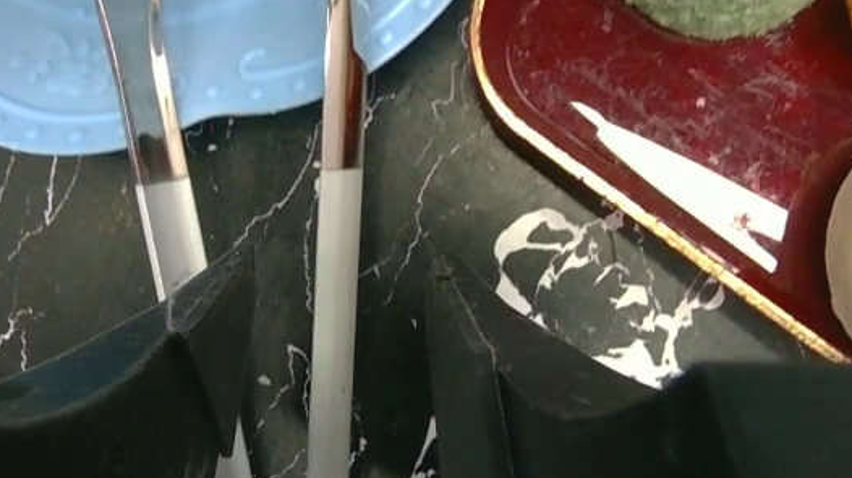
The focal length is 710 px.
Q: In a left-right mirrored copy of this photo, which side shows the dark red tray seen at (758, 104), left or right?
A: left
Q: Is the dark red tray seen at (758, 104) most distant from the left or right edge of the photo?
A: left
